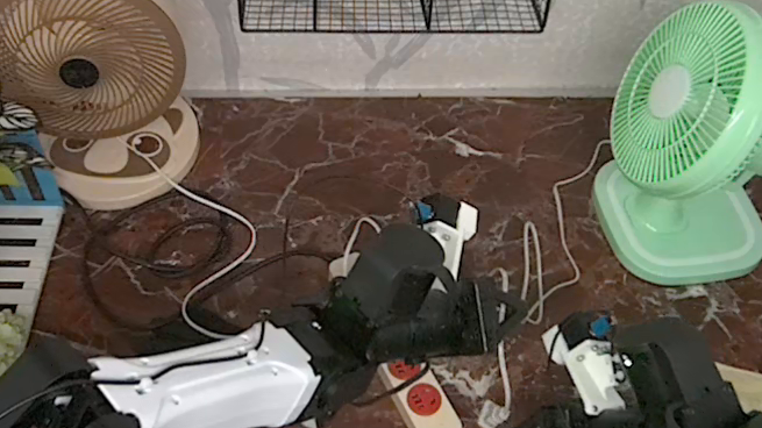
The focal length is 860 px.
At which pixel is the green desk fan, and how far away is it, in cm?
(704, 109), 85.7 cm
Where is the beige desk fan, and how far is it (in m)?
(87, 50), 0.938 m
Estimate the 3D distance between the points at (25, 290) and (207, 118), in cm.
34.8
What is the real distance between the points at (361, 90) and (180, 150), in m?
0.291
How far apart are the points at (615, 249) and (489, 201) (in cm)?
16.8
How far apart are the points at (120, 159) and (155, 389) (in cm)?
64.2
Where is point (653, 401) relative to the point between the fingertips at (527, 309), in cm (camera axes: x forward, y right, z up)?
-15.5, 6.4, -4.6
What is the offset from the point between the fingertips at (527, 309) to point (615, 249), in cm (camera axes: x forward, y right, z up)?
23.4, 16.1, 3.6
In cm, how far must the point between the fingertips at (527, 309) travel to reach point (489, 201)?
31.0
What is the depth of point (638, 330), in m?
0.695
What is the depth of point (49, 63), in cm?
94.5
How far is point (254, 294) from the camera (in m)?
1.023
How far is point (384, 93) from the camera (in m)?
1.266
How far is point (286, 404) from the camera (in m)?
0.613
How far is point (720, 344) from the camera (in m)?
0.987
